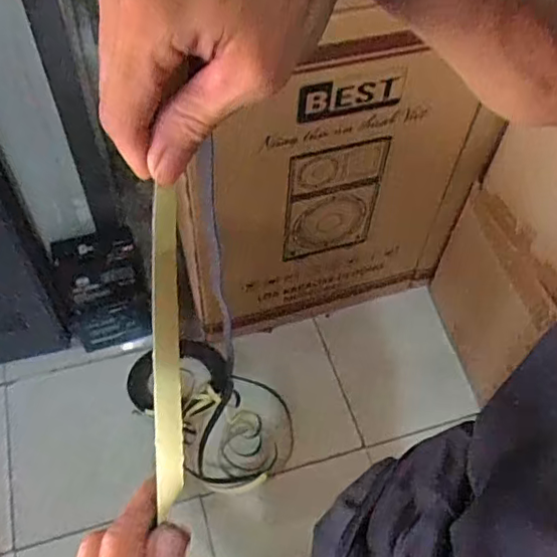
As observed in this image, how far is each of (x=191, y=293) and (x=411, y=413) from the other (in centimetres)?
61.1

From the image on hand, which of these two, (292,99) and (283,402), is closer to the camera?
(292,99)

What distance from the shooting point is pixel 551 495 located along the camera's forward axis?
265mm

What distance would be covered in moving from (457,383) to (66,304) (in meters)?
0.976

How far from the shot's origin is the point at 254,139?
3.323 ft

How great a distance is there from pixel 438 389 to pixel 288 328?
41.3 centimetres

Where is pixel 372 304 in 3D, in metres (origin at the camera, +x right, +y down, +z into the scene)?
(0.258, 0.070, 1.633)

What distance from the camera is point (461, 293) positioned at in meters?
1.345

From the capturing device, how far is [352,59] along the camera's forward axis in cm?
91.3

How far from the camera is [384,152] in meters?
1.180

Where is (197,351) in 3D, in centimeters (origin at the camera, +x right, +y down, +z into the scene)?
(-20.0, 18.1, 147.7)

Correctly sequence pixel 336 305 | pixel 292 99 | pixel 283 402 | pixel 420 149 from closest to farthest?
1. pixel 292 99
2. pixel 420 149
3. pixel 283 402
4. pixel 336 305

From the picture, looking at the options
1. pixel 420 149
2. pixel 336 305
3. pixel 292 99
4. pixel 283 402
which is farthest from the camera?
pixel 336 305

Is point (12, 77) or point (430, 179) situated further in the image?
point (430, 179)

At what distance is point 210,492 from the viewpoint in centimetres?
133.2

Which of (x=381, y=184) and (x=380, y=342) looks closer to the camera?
(x=381, y=184)

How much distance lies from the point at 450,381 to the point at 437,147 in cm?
60.2

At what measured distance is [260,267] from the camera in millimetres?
1349

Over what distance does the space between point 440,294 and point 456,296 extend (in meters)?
0.045

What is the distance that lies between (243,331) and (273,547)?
1.693ft

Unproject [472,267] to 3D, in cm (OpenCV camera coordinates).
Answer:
(41.3, -2.3, 127.4)

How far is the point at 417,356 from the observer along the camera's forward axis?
5.149ft

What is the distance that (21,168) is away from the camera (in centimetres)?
111.2
